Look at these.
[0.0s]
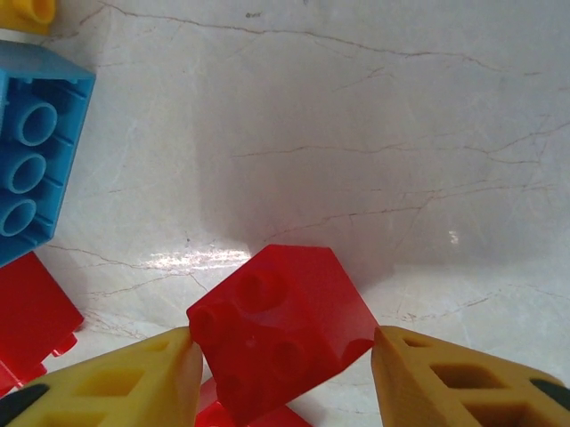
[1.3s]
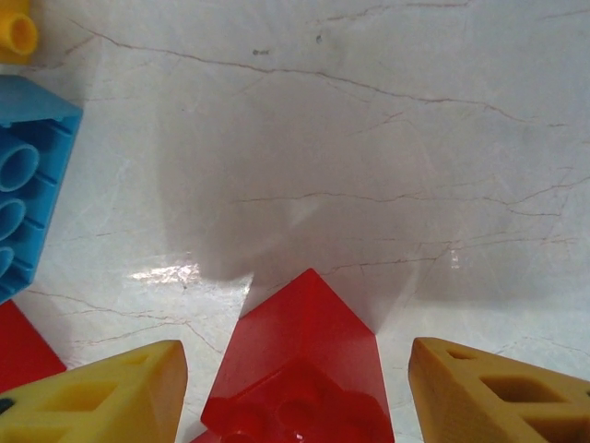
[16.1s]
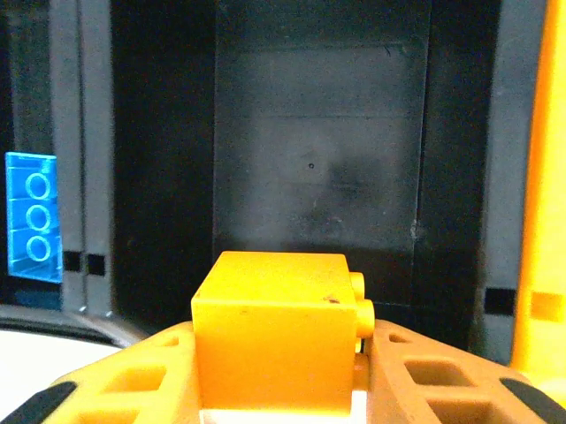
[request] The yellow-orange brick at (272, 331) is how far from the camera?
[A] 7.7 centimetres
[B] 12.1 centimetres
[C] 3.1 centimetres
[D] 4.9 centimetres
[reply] [A]
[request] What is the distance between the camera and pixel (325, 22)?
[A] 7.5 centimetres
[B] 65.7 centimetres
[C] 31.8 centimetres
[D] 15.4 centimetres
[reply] [D]
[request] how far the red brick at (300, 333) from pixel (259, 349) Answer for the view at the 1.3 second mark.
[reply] 1.4 centimetres
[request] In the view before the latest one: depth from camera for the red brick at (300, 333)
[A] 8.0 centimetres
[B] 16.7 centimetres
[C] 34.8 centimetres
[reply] [A]
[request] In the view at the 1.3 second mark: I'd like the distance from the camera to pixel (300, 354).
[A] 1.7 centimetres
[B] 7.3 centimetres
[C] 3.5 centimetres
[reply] [B]
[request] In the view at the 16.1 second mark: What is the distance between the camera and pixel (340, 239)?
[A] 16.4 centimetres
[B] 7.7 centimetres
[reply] [A]
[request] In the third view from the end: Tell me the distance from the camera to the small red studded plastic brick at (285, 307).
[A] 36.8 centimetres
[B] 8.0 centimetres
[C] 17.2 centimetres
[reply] [B]
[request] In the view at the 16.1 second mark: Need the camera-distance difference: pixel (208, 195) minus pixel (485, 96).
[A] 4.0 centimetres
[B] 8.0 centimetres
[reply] [B]
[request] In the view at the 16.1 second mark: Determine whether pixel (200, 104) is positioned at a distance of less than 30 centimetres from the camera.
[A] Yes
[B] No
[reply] [A]
